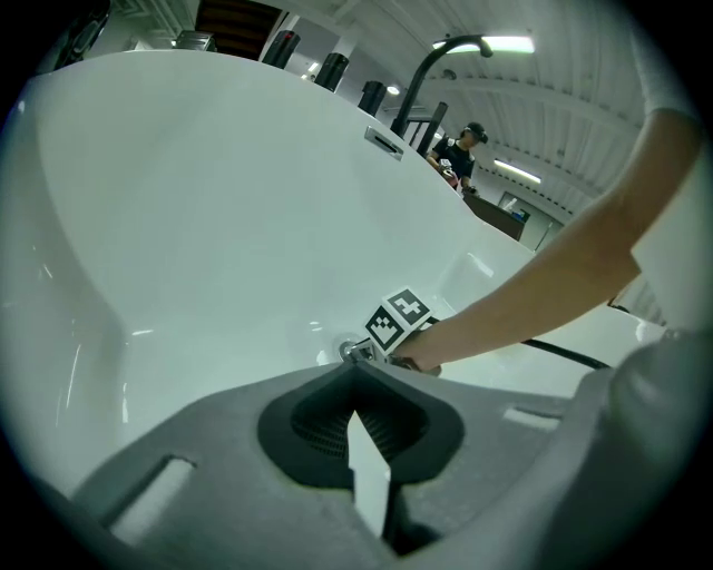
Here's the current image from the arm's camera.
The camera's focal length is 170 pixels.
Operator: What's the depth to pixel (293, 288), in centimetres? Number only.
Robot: 35.9
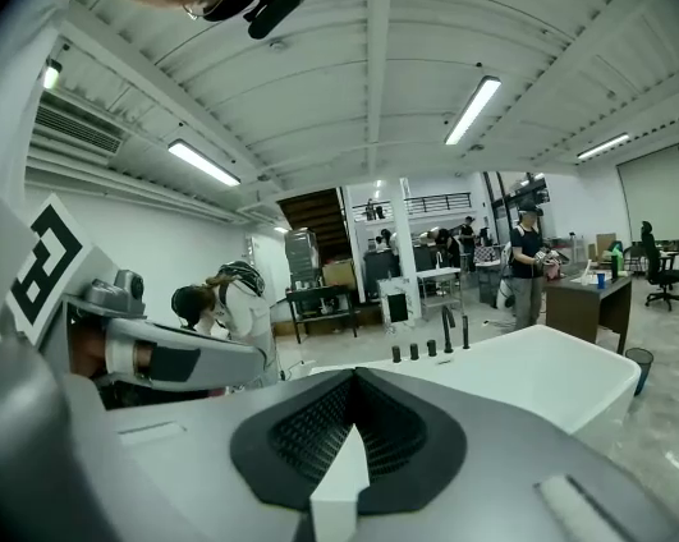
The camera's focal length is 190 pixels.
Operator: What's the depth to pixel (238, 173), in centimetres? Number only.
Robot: 275.6
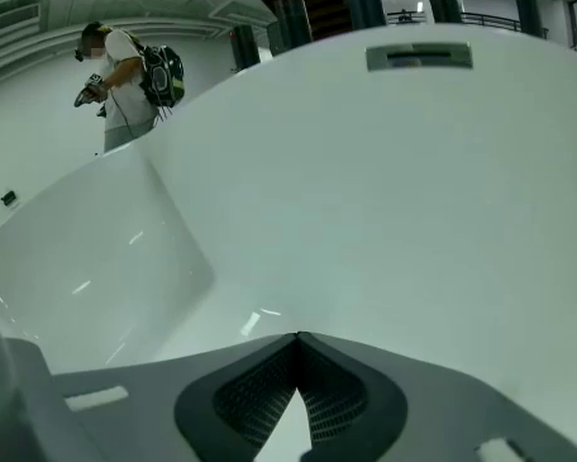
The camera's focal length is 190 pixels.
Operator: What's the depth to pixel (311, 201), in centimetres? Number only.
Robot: 28.8
